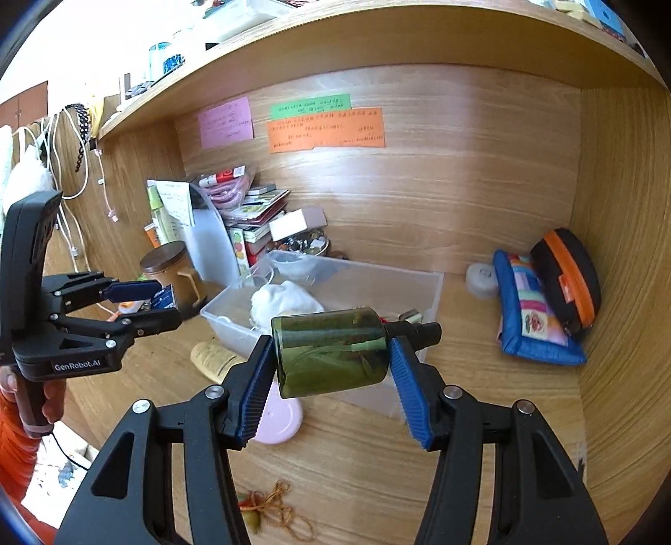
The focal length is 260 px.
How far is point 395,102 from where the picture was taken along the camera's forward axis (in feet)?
0.989

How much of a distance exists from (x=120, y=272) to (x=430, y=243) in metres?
0.602

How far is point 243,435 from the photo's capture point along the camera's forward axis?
62 millimetres

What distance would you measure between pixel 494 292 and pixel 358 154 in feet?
0.994

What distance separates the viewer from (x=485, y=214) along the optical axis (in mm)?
342

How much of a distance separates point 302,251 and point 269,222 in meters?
0.076

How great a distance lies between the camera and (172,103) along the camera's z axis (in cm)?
27.4

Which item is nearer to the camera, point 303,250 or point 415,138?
point 415,138

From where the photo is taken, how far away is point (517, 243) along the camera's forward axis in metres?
0.338

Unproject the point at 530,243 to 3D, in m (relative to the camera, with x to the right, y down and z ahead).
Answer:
(0.322, -0.057, 0.326)

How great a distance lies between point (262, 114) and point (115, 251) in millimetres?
392

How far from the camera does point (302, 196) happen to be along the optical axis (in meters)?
0.453

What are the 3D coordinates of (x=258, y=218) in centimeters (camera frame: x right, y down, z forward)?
(-11.9, -9.9, 40.2)

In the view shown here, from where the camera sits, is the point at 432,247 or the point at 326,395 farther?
the point at 432,247

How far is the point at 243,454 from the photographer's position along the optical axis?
206 millimetres

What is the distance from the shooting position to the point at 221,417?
6.6 centimetres

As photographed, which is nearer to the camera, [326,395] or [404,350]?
[404,350]

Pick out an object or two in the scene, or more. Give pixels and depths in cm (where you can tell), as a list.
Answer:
- blue pouch [533,310]: 23.3 cm
- dark green bottle [331,352]: 10.4 cm
- pink dish [281,415]: 20.4 cm
- black-orange case [566,277]
